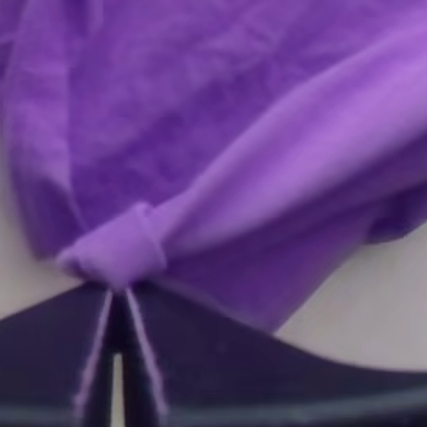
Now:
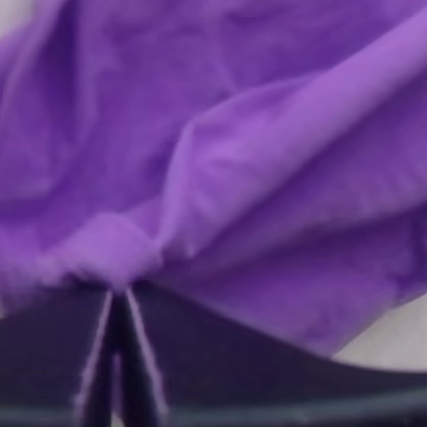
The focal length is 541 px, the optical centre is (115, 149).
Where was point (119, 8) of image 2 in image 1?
out of view
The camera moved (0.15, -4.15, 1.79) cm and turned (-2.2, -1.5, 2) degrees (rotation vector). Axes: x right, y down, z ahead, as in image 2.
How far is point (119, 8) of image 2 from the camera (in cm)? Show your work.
In image 1: out of view, so can't triangulate
Depth: about 14.6 cm
